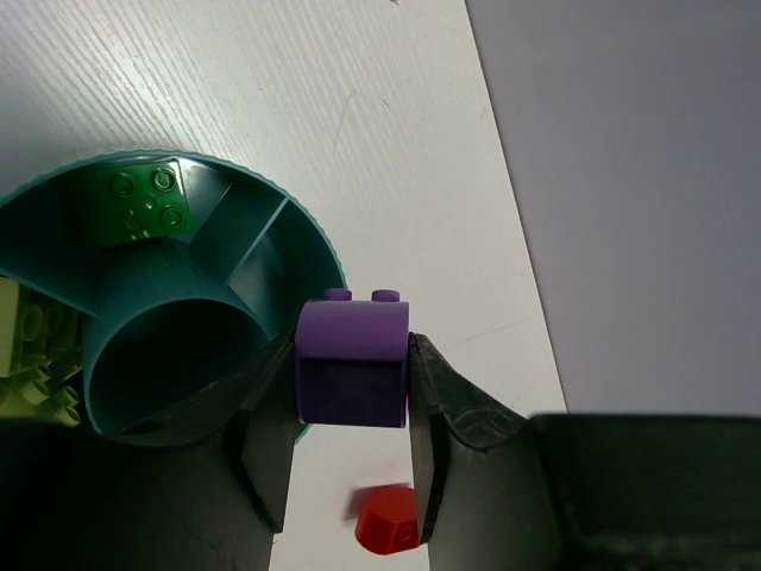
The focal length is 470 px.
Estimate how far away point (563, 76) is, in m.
0.285
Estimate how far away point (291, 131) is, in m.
0.270
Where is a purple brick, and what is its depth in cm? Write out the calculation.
Pixel: (350, 342)
Edge pixels: (348, 424), (353, 301)
Size in pixels = √((353 - 348)² + (424 - 301)²) = 123 px
Actual size ≈ 3.6 cm
Depth = focal length · actual size / size in pixels = 470 · 3.6 / 123 = 13.8 cm
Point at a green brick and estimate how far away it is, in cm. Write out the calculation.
Pixel: (125, 202)
Edge pixels: (70, 211), (184, 190)
Size in pixels = √((184 - 70)² + (211 - 190)²) = 116 px
Actual size ≈ 4.6 cm
Depth = focal length · actual size / size in pixels = 470 · 4.6 / 116 = 18.6 cm
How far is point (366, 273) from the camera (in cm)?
32.6
